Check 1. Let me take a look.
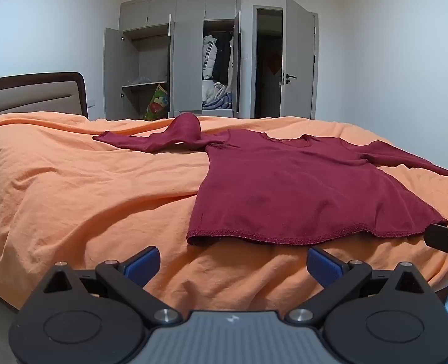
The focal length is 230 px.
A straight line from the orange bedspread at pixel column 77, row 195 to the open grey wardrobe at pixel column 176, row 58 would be 10.0 ft long.
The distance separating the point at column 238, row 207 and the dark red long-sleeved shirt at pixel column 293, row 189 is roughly 0.3 ft.
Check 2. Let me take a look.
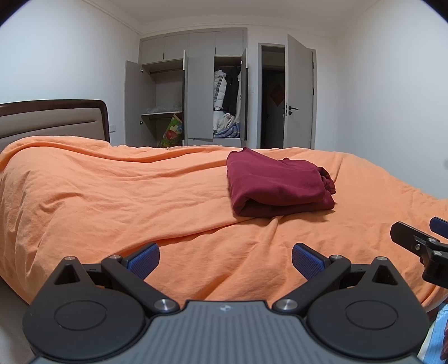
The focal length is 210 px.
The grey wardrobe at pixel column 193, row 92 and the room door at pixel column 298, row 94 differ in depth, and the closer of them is the room door.
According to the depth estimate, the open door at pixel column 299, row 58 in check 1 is 7.9 ft from the camera.
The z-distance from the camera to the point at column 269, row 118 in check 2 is 10.3 ft.
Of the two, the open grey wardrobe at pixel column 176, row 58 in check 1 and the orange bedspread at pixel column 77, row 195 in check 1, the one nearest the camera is the orange bedspread.
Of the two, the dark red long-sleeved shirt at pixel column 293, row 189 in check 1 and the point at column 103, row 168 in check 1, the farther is the point at column 103, row 168 in check 1.
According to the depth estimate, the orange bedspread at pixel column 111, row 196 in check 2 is 1.2 ft from the camera.
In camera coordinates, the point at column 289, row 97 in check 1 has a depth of 8.1 ft.
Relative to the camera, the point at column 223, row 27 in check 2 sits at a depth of 7.9 ft.
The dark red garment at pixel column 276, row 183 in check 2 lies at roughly 1.1 ft from the camera.
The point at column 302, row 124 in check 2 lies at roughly 8.5 ft from the camera.
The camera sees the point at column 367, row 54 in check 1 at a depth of 6.2 ft.
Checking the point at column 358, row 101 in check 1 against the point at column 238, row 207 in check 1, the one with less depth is the point at column 238, row 207 in check 1.
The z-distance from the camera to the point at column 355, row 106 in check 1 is 7.7 ft.
